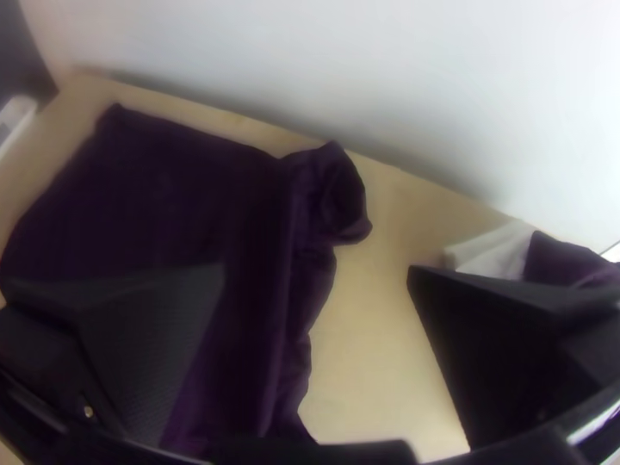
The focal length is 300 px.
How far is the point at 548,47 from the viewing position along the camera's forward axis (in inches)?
9.60

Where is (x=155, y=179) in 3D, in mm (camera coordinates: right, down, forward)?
(-238, -75, 406)

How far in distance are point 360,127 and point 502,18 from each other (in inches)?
13.36

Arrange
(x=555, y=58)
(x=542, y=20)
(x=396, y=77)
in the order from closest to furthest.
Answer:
(x=542, y=20) → (x=555, y=58) → (x=396, y=77)

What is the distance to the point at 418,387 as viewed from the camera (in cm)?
29.6

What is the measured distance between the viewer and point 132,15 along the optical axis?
0.46 meters

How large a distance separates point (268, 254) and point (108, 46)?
80.3 centimetres

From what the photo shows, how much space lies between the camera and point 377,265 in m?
0.36

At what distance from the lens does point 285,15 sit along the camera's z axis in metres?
0.39

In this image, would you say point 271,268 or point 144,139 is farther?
point 144,139

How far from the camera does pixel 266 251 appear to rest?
346 millimetres

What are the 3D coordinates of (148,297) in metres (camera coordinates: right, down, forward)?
(-0.040, 0.017, 0.064)

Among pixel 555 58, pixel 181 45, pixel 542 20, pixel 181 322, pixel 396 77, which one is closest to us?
pixel 181 322

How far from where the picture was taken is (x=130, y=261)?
0.35m

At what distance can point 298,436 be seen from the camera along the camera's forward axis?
0.27 m

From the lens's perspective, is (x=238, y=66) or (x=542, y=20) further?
(x=238, y=66)

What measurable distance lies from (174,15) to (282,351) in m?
0.64

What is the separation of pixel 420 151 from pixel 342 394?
0.45 meters

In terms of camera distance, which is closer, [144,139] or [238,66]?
[144,139]

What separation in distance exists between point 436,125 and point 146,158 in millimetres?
498

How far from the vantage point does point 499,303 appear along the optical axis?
57 millimetres

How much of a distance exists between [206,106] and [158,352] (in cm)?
51.1

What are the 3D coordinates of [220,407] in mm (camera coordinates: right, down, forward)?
(-95, 191, 267)
